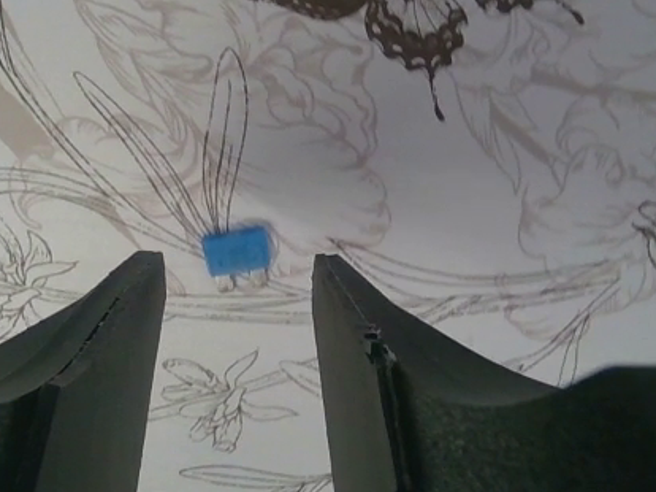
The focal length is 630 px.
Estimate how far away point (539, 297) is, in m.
0.195
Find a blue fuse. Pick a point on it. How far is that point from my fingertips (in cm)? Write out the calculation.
Where the fingertips would meet: pixel (223, 266), depth ≈ 14.9 cm
Blue fuse: pixel (236, 251), depth ≈ 18.3 cm
Ahead = object depth − fingertip depth = 18.3 − 14.9 = 3.4 cm
Right of the fingertips ≈ 0.3 cm
Down from the fingertips ≈ 0.0 cm
Straight-line distance = √(ahead² + right² + down²) = √(3.4² + 0.3² + 0.0²) = 3.4 cm
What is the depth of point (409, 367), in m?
0.080
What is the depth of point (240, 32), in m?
0.166
